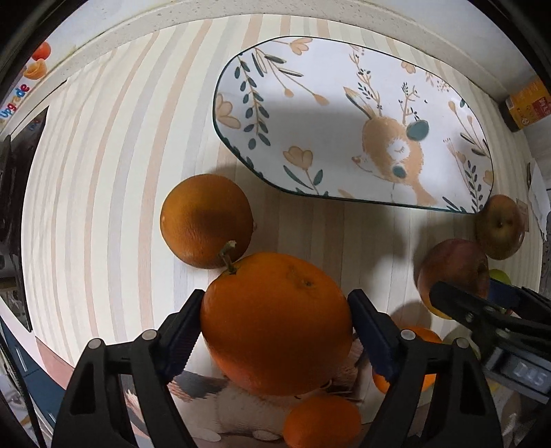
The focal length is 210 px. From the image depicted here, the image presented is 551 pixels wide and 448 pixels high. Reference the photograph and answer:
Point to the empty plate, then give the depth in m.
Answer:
(344, 79), 0.143 m

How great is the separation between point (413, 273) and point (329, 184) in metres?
0.10

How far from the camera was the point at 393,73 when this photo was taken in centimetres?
13.7

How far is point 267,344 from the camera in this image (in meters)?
0.08

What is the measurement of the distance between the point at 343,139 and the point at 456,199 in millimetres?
114

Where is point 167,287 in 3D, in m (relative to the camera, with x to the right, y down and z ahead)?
(-0.083, 0.041, 0.142)

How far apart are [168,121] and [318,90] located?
130mm

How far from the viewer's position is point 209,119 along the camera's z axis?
148 mm

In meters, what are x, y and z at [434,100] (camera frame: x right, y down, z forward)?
(0.165, -0.140, 0.141)

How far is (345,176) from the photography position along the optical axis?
135 mm

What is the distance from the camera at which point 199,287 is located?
143 mm

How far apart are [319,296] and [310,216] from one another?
6.8cm

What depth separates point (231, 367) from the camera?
0.09m

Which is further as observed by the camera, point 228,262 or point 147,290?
point 147,290

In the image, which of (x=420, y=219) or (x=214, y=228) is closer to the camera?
(x=214, y=228)

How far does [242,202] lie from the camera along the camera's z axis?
11.2 cm

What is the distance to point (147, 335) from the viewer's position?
67 mm

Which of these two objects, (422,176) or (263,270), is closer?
(263,270)
